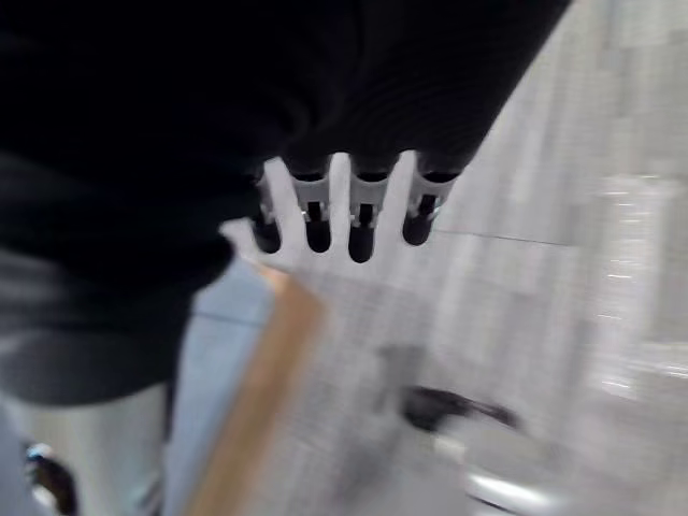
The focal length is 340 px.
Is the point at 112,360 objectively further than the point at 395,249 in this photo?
No

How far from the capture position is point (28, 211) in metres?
0.08

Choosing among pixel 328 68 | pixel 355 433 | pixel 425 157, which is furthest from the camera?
pixel 355 433

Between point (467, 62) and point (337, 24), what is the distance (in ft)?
0.12

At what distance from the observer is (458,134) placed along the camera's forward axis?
4.18 inches

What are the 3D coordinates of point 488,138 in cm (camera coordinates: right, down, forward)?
(32.2, -27.3, 68.2)

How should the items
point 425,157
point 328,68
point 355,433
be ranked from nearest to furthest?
point 328,68
point 425,157
point 355,433

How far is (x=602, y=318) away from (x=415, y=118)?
0.58 m

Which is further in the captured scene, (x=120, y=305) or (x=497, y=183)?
(x=497, y=183)

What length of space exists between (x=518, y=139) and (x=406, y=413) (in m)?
0.55

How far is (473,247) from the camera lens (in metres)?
0.62

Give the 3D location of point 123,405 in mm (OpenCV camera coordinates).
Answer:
(-78, 50, 130)

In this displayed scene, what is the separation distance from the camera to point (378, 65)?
0.09 m

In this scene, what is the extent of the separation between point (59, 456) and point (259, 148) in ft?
0.46

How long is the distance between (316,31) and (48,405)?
0.462ft

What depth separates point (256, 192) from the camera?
4.29 inches

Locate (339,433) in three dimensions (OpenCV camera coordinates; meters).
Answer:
(0.020, 0.279, 0.595)

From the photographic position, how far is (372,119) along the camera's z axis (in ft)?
0.34

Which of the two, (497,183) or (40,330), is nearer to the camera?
(40,330)

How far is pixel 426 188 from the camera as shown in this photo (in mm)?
161

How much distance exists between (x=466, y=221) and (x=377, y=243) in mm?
173

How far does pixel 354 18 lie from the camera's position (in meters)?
0.08

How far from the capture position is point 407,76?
93 millimetres
